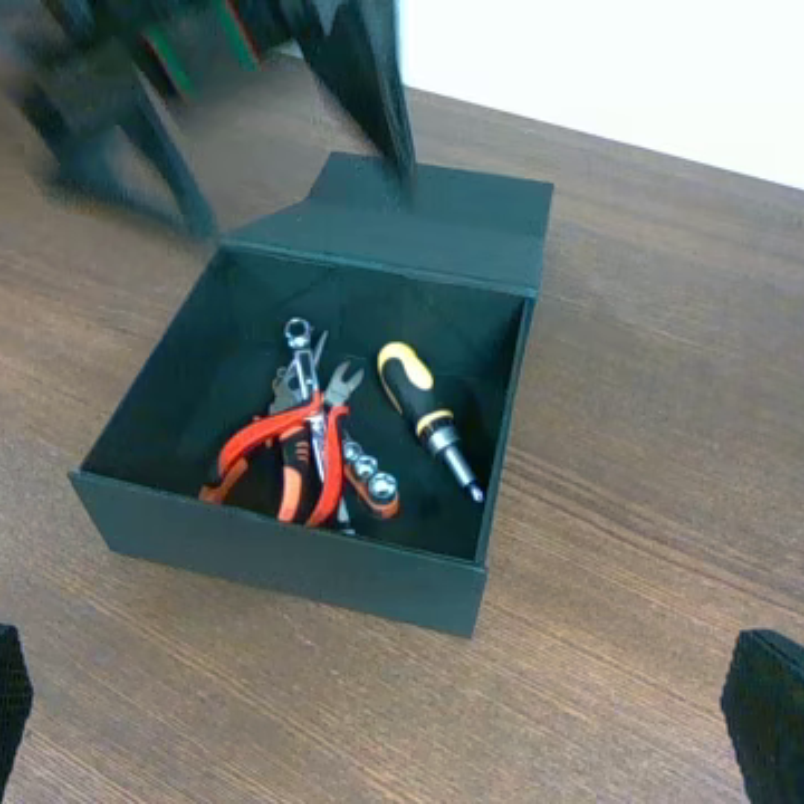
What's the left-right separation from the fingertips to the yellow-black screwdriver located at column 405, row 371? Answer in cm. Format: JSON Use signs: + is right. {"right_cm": 1.6}
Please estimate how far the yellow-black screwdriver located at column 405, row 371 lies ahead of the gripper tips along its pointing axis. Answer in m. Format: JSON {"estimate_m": 0.347}
